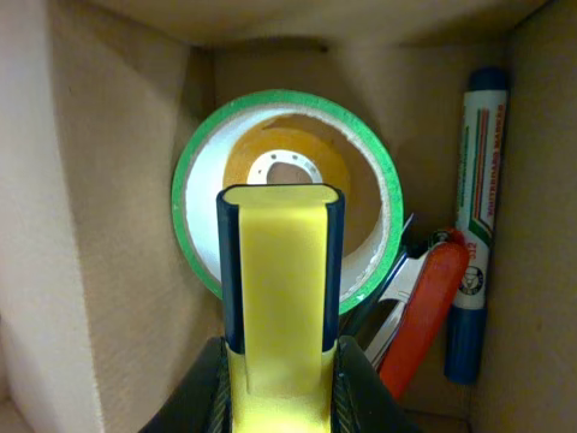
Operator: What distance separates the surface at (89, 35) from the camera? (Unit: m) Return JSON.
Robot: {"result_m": 0.118}
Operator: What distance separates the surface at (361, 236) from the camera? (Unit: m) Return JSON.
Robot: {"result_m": 0.176}
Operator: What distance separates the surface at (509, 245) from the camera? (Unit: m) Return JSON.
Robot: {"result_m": 0.153}
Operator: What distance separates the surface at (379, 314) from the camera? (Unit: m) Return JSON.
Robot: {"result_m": 0.184}
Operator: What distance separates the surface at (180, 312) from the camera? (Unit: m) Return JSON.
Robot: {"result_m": 0.176}
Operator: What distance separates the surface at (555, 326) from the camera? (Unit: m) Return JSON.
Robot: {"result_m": 0.112}
